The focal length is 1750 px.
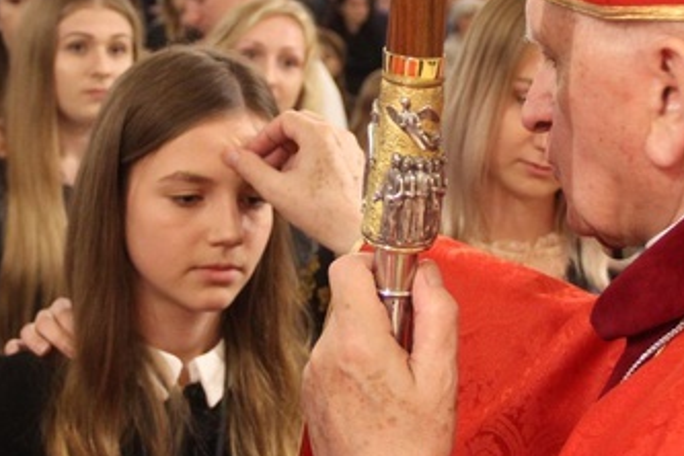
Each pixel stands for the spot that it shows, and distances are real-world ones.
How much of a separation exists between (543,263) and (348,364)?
1796 mm

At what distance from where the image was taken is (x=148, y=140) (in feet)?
8.69

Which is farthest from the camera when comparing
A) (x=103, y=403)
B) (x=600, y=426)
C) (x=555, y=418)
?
(x=103, y=403)

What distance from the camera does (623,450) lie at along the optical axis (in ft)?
5.14

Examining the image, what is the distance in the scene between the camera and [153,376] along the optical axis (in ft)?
8.30

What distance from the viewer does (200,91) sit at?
105 inches

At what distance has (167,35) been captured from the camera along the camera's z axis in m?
6.24

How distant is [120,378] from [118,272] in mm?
172

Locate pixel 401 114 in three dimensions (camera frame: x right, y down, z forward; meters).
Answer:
(0.06, -0.12, 1.80)

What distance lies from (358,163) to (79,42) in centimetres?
178

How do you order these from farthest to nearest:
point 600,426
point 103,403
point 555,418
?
point 103,403 > point 555,418 > point 600,426

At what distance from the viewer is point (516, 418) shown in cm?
197

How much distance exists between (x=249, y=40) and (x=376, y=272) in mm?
2597

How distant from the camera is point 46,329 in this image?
2.52 metres

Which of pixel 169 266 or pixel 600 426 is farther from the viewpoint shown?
pixel 169 266

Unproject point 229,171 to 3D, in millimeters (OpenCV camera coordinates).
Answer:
(-168, -84, 2618)

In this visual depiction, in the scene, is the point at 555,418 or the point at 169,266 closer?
the point at 555,418

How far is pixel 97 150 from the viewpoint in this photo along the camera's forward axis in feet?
8.79

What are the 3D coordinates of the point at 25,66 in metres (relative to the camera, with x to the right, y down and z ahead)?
(-0.71, -0.36, 3.97)

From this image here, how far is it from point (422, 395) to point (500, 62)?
1.78m

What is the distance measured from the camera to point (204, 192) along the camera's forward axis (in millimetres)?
2618

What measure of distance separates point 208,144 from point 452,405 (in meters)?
0.95
